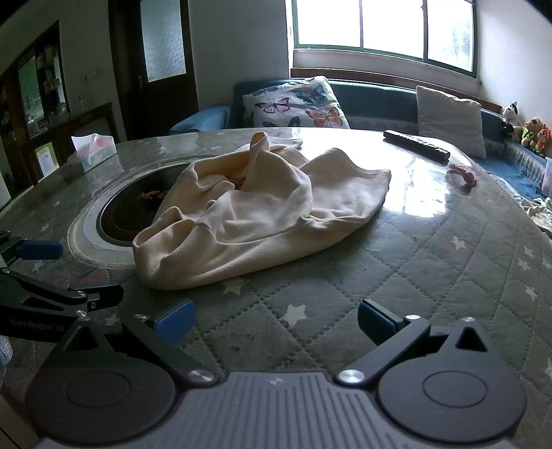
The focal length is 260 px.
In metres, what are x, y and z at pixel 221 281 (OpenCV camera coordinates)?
(-0.048, 0.037, 0.220)

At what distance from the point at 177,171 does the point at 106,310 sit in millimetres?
310

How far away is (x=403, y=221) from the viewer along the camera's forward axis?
27.5 cm

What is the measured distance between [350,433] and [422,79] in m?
2.911

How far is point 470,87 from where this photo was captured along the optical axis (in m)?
1.804

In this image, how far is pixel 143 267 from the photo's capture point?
192mm

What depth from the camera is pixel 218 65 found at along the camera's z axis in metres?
1.691

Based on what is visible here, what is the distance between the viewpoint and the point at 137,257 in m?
0.196

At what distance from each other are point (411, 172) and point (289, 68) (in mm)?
1786

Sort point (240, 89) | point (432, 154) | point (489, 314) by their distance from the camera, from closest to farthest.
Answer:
1. point (489, 314)
2. point (432, 154)
3. point (240, 89)

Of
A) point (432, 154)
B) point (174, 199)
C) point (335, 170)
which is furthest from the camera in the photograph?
point (432, 154)

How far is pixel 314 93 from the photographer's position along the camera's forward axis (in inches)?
58.60

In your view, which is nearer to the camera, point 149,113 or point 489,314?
point 489,314

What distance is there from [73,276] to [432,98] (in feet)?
6.920

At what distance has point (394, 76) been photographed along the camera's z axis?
1.845 meters

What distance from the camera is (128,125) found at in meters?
2.112

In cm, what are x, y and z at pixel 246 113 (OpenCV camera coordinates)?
(-19.9, -84.8, 157.0)

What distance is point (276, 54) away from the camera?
160.2 centimetres

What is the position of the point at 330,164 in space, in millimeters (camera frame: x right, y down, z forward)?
(77, -106, 350)

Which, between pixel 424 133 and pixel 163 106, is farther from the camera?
pixel 163 106

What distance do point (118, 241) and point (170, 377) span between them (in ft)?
0.945

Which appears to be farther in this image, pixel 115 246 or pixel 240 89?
pixel 240 89

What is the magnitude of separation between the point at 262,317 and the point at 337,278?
0.073 meters
